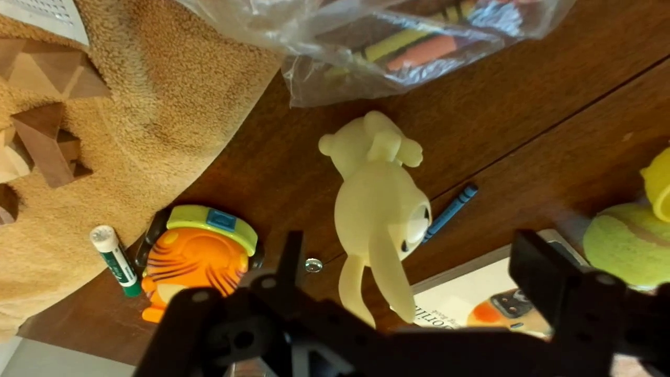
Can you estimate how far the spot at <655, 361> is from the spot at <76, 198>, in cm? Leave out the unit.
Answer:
36.0
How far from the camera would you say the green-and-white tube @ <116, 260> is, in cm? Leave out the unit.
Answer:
35.3
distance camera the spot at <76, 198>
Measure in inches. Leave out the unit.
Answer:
12.0
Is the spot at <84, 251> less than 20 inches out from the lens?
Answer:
yes
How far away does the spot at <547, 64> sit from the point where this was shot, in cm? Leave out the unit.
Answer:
21.0
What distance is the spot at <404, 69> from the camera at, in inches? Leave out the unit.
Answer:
7.0
